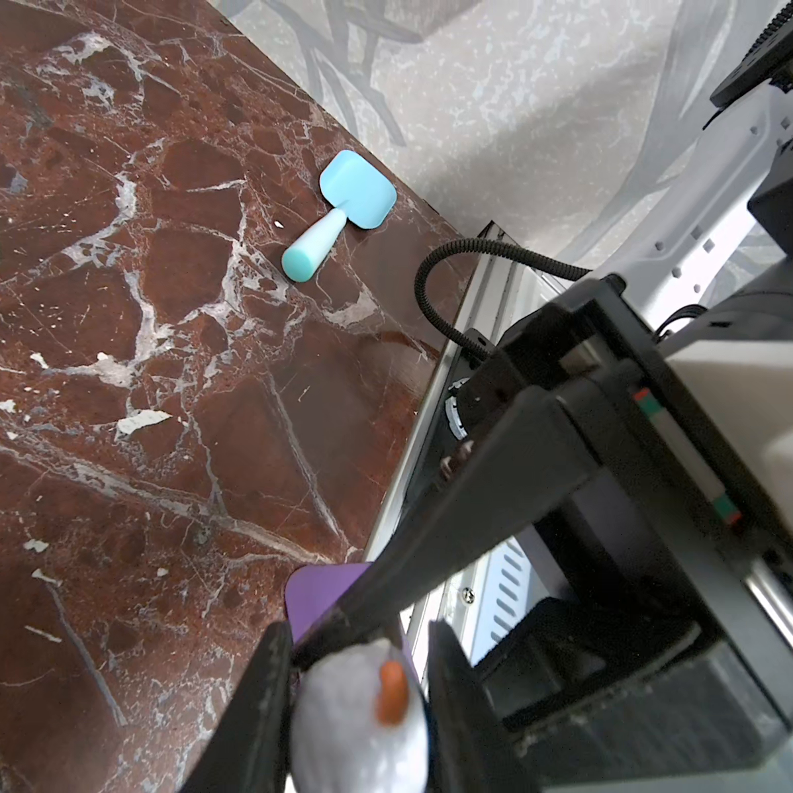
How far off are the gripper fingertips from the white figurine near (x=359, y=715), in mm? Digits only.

21

